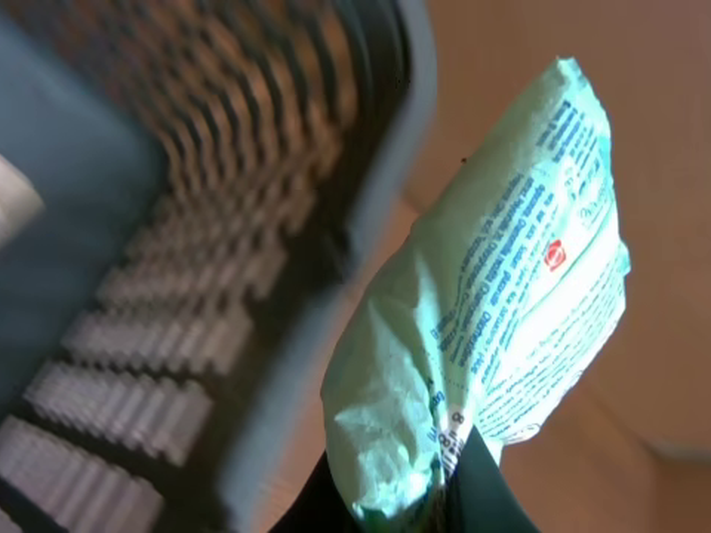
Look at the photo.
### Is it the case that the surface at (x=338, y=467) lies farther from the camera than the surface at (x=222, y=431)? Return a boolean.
False

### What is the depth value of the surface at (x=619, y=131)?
The camera is 45.0cm from the surface at (x=619, y=131).

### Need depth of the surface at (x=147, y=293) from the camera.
Looks like 29.3cm.

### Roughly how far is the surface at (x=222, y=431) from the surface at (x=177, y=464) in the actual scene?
About 2.3cm, straight-line.

